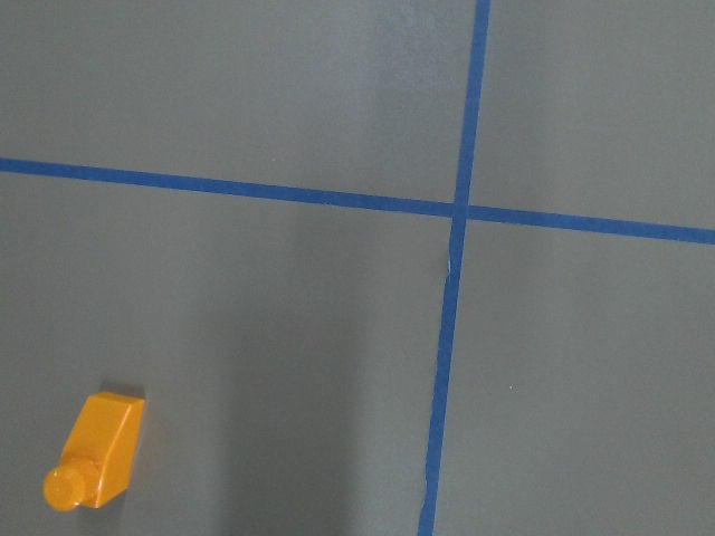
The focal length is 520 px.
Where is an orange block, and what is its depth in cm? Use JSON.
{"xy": [96, 450], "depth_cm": 33.4}
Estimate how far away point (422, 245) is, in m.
0.363
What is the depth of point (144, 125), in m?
0.379
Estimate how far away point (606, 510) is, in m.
0.345
